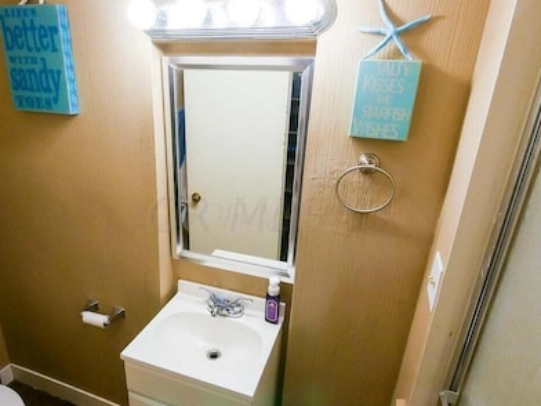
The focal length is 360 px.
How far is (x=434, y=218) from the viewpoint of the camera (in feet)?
3.58

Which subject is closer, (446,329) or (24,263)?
(446,329)

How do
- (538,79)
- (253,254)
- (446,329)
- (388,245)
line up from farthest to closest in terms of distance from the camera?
(253,254) > (388,245) > (446,329) > (538,79)

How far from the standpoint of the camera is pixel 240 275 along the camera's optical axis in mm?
1405

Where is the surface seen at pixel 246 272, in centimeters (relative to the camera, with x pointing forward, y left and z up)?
(140, 10, -27)

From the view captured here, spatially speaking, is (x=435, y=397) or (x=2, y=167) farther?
(x=2, y=167)

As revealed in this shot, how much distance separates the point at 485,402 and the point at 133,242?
3.96 ft

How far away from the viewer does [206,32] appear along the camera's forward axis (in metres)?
1.09

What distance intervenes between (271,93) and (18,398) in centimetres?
156

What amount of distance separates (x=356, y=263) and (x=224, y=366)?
1.84 ft

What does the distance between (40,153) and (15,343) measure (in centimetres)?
120

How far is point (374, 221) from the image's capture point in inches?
45.1

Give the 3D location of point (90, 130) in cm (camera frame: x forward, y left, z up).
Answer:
(129, 68, 27)

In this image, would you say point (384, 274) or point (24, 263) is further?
point (24, 263)

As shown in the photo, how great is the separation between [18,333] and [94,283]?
2.42 ft

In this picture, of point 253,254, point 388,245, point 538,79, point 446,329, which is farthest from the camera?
point 253,254

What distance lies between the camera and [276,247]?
1.38 metres

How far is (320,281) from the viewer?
49.6 inches

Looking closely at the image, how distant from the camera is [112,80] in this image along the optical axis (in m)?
1.20

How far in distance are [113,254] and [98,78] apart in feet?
2.30

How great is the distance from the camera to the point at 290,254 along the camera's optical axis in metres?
1.34

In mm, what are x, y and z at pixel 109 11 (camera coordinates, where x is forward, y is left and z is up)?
(1137, 526, 618)

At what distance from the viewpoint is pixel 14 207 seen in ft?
5.02
